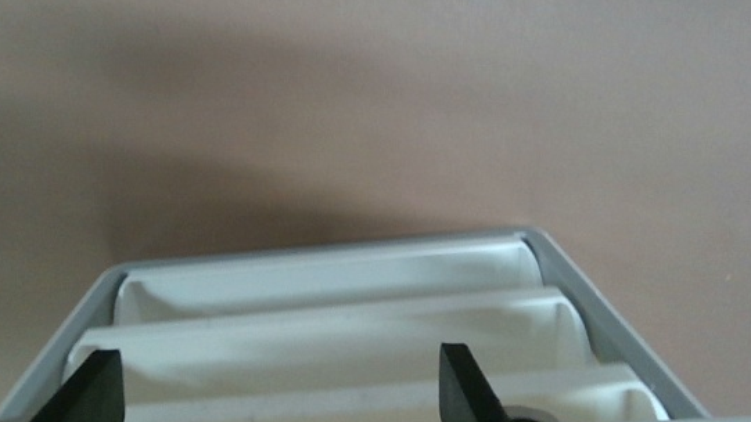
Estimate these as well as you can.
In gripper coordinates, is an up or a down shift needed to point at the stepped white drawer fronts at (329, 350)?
down

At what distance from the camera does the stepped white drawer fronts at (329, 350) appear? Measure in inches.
about 11 inches

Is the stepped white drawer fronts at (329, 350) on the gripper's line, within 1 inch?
no

